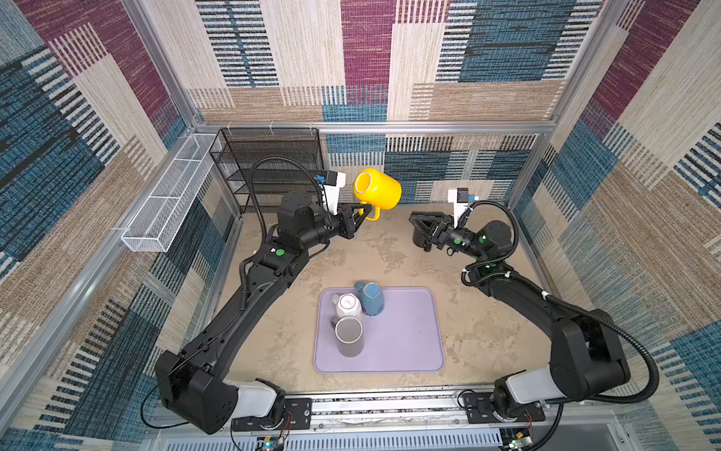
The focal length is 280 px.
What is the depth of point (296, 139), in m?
1.016
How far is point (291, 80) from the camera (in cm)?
85.5
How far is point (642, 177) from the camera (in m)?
0.672
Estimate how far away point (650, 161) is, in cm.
65.0
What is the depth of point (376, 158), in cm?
110.3
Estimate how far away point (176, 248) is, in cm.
86.8
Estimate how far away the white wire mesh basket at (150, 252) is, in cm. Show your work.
Physical span ≈ 7.5 cm
Edge pixels: (134, 251), (167, 252)
Span in the image = √((167 − 134)² + (252 − 251)²) = 33 px
Distance = focal length × physical span / span in the image = 280 × 7.5 / 33 = 63.6 cm
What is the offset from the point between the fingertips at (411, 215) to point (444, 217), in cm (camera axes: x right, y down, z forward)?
7.5, 0.6, -2.8
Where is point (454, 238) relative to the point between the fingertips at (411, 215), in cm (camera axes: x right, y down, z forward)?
9.7, 5.6, -3.9
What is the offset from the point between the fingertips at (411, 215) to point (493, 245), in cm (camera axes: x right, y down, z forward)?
15.7, 7.0, -11.3
